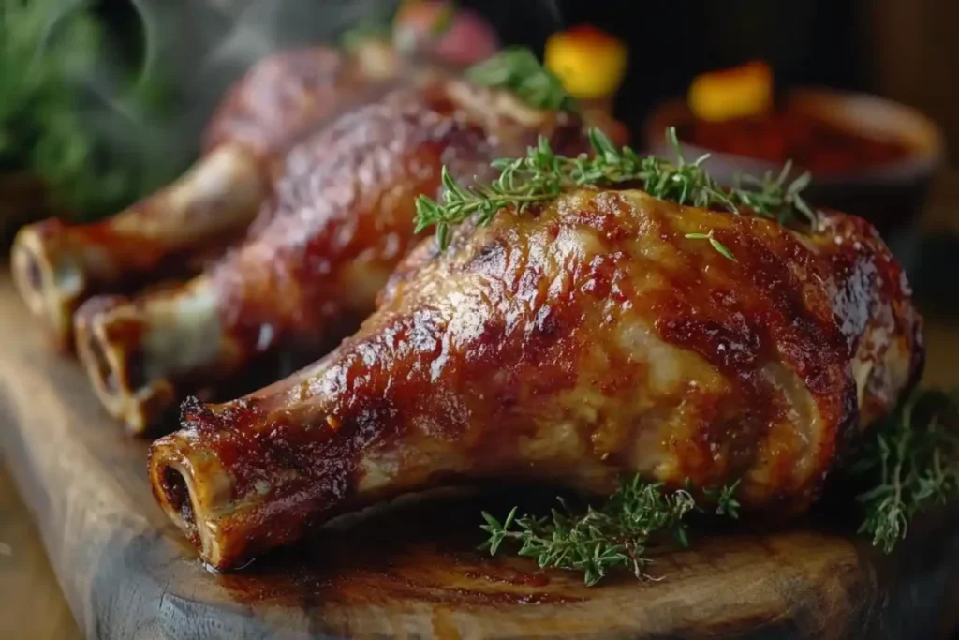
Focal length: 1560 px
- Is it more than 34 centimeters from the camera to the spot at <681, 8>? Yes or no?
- yes
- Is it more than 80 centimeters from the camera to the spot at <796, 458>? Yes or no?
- no
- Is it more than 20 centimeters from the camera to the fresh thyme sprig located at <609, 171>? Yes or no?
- yes
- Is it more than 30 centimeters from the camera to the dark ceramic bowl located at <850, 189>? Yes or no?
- yes
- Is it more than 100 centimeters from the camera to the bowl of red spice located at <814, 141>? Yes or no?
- no
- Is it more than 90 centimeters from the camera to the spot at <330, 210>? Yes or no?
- no
